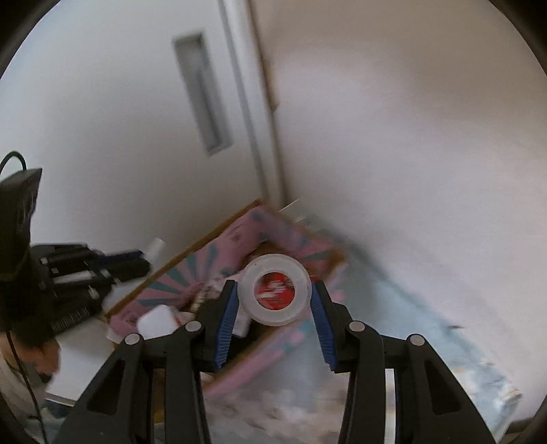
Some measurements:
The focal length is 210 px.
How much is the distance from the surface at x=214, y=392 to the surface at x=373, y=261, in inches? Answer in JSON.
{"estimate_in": 12.1}
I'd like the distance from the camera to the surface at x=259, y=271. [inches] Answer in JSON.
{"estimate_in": 4.9}
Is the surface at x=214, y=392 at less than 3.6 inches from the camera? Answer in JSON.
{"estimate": false}
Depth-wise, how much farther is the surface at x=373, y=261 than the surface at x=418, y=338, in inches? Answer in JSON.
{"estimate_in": 9.9}
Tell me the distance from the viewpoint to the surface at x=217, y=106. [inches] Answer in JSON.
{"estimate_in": 10.7}
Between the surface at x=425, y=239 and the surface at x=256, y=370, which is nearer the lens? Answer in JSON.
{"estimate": "surface at x=425, y=239"}
